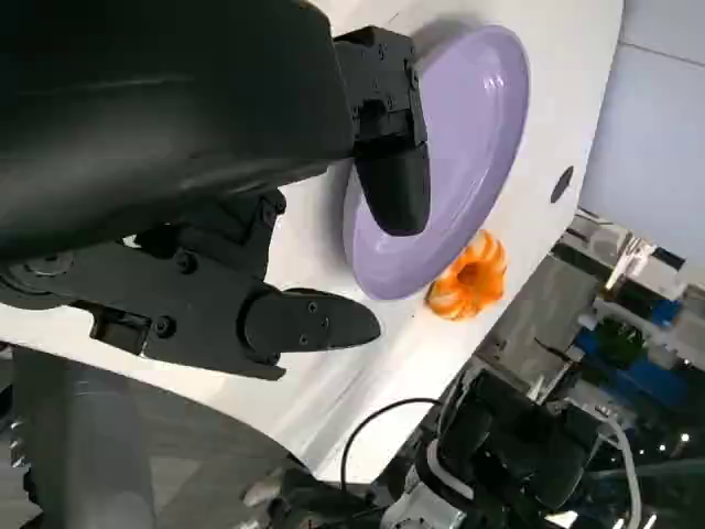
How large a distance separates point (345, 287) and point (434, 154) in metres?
0.13

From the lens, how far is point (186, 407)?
4.276ft

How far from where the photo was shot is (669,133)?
57.7 cm

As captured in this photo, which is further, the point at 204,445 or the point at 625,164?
the point at 204,445

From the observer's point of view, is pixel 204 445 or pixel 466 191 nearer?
pixel 466 191

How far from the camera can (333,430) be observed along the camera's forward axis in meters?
0.48

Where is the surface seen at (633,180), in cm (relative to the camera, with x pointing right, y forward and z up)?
(44.1, 68.7, 13.8)

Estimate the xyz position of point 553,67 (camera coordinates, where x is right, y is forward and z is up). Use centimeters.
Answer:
(20.5, 45.3, 21.0)

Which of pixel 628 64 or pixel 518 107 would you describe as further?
pixel 628 64

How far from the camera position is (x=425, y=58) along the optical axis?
26.7 centimetres

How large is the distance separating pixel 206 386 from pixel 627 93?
623mm

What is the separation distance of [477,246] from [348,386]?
0.20 m

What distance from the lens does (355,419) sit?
517 mm

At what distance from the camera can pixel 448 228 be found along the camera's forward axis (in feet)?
1.33

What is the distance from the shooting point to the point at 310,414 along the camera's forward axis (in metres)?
0.42

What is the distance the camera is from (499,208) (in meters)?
0.54

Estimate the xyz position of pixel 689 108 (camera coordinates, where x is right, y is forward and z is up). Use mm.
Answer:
(410, 532, 197)

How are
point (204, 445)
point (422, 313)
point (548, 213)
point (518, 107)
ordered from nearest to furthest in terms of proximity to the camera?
point (518, 107) → point (422, 313) → point (548, 213) → point (204, 445)

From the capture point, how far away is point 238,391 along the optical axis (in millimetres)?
313

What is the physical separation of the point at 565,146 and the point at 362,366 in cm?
43.7

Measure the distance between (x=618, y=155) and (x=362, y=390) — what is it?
21.22 inches

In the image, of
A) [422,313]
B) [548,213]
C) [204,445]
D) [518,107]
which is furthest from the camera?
[204,445]

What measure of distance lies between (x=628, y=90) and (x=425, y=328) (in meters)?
0.42
